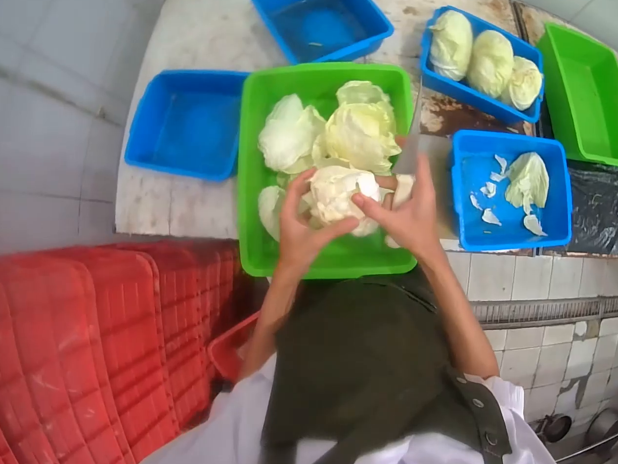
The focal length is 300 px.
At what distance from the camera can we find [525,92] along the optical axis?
47.4cm

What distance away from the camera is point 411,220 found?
365 mm

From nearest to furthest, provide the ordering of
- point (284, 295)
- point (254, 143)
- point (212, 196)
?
point (284, 295) < point (254, 143) < point (212, 196)

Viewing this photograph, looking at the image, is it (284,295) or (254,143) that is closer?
(284,295)

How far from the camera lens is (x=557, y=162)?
497 mm

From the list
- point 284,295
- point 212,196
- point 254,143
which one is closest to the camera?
point 284,295

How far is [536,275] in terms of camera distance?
1.410m

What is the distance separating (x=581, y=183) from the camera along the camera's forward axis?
0.565m

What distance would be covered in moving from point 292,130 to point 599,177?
86.7 centimetres

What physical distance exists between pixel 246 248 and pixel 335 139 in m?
0.248

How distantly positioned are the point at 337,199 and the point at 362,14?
0.504 meters

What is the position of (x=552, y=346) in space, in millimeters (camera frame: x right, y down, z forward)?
(1550, 739, 1361)

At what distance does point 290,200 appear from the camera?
0.438 m

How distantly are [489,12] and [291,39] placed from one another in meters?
0.577

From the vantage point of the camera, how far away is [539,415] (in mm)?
1317

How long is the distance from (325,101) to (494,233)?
1.597 ft

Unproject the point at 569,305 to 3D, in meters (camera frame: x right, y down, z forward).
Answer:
(1.685, 0.470, 1.373)

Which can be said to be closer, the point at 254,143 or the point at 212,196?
the point at 254,143

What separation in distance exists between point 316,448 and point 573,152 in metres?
0.777

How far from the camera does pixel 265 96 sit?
1.769 ft

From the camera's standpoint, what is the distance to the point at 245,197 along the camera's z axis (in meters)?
0.535

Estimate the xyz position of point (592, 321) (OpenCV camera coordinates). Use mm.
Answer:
(1955, 619, 1317)
